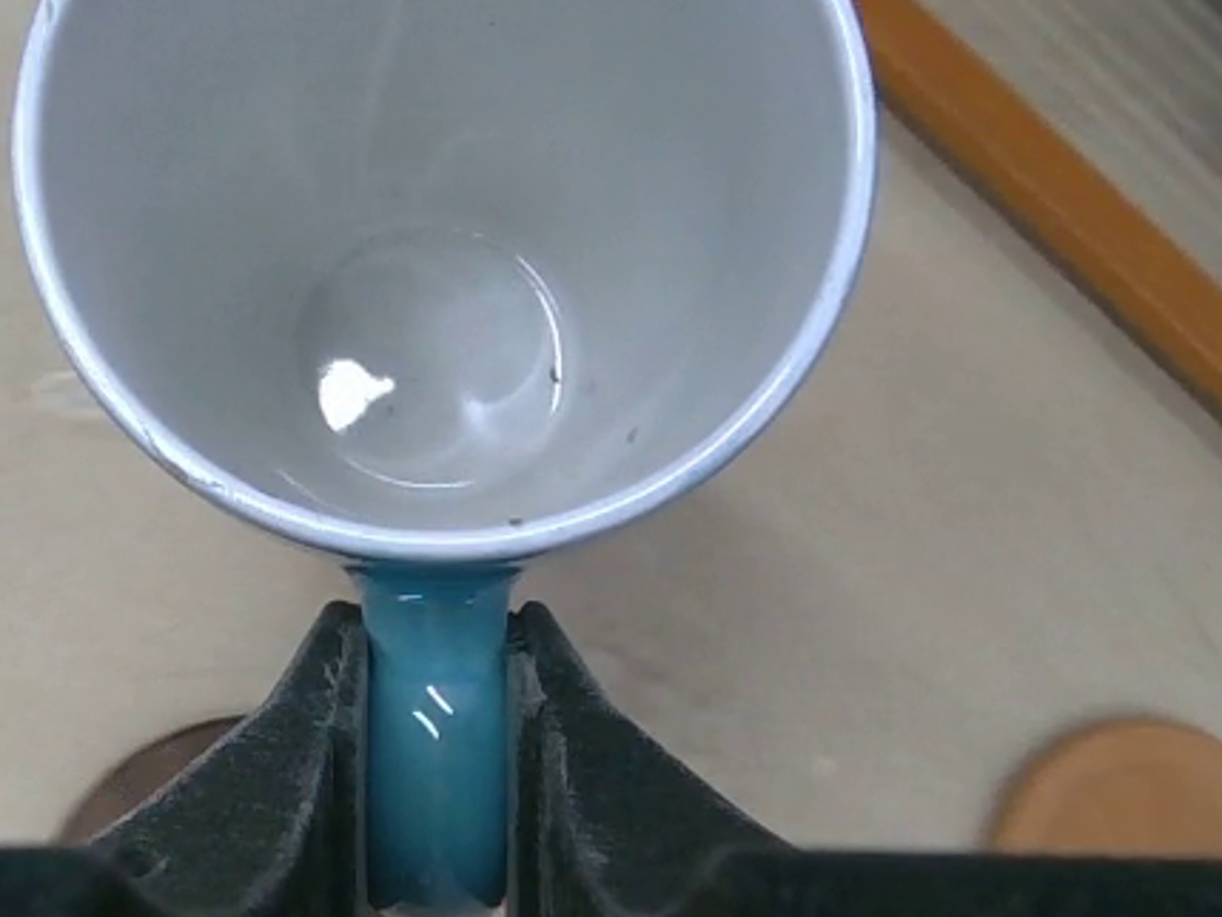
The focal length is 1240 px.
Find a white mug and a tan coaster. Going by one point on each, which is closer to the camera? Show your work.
White mug: at (442, 132), depth ≈ 16.4 cm
Tan coaster: at (1137, 787), depth ≈ 29.2 cm
Depths: 16.4 < 29.2
Answer: white mug
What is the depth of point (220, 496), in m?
0.111
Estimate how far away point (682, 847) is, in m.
0.078
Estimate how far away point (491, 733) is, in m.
0.127
